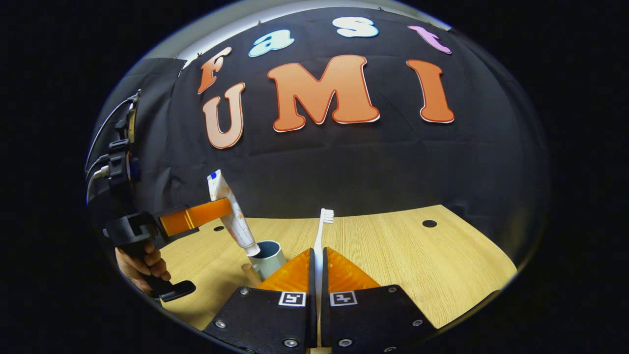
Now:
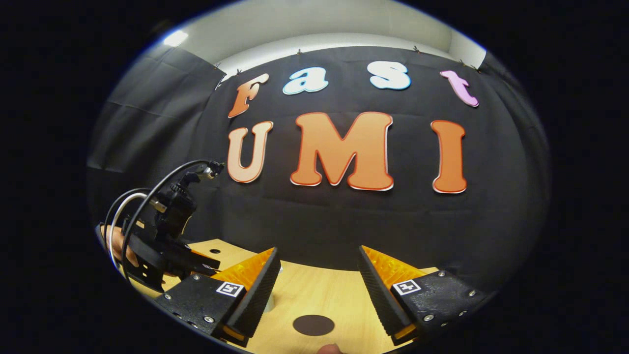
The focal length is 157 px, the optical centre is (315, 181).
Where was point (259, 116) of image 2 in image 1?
[229, 82]
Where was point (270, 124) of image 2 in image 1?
[242, 84]
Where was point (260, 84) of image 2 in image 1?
[224, 57]
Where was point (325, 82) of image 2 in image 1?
[291, 39]
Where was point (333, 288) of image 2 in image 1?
[346, 233]
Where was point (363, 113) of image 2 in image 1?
[335, 57]
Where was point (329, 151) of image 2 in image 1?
[307, 93]
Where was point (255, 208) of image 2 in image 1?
[245, 169]
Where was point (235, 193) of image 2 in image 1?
[221, 161]
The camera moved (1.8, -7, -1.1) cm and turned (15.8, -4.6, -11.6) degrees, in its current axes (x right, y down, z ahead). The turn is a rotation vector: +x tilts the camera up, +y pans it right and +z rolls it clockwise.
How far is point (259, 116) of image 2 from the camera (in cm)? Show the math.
In image 1: (229, 82)
Lens distortion: too large to triangulate
Depth ≈ 66.8 cm
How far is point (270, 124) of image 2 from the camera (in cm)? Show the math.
In image 1: (242, 84)
Lens distortion: too large to triangulate
Depth ≈ 63.2 cm
